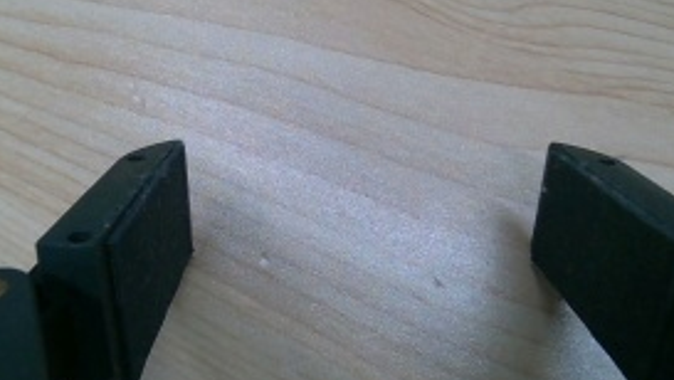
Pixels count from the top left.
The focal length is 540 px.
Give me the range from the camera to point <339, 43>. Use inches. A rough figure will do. 5
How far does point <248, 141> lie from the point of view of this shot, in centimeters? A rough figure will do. 11
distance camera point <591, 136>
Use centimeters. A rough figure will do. 12
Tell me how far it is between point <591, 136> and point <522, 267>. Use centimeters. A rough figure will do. 4
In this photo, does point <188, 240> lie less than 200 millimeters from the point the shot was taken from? yes
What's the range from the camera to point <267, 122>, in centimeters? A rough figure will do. 12
